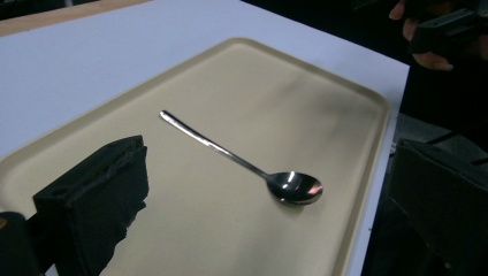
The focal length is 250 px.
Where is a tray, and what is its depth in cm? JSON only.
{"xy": [321, 115], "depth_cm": 32.2}
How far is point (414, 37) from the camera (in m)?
0.194
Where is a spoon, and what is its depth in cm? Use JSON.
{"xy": [242, 161], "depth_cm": 24.6}
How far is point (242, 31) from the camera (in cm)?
47.0
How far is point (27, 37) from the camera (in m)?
0.343
